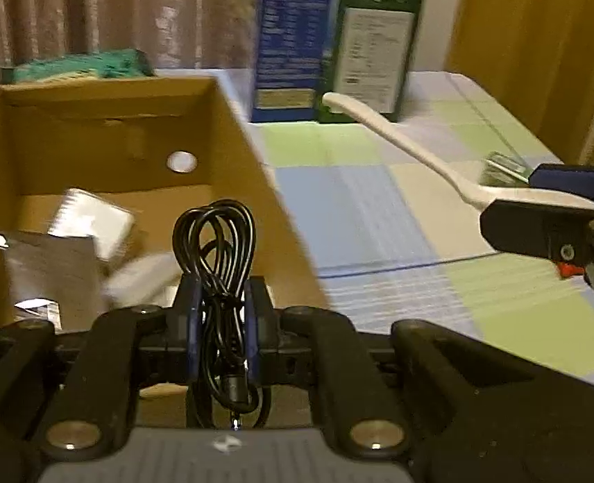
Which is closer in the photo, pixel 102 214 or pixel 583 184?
pixel 583 184

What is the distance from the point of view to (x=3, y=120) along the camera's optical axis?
412 mm

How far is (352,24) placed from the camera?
61.0cm

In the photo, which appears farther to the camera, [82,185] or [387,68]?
[387,68]

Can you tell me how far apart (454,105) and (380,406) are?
2.675 feet

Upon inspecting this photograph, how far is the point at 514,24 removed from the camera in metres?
0.883

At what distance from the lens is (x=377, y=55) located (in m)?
0.650

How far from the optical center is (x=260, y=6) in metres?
0.569

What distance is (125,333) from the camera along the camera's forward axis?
0.306 feet

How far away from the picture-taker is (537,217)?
157 millimetres

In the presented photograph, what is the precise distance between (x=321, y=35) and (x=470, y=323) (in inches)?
15.46

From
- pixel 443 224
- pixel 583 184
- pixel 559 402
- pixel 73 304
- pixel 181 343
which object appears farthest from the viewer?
pixel 443 224

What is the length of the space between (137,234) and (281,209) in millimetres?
195

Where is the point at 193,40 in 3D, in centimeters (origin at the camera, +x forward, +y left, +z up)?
(153.9, 32.5, 63.8)

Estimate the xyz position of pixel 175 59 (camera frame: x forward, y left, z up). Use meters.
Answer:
(1.572, 0.391, 0.588)

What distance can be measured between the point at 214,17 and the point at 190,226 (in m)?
1.516

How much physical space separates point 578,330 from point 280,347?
1.517ft

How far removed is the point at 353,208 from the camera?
56.4 cm

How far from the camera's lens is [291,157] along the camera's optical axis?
625mm

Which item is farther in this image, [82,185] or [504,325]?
[82,185]

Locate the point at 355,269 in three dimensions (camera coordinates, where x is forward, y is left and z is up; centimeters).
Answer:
(49.3, -5.6, -2.7)

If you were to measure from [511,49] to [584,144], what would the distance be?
0.405 metres

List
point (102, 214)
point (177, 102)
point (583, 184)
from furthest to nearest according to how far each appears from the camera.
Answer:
point (177, 102), point (102, 214), point (583, 184)
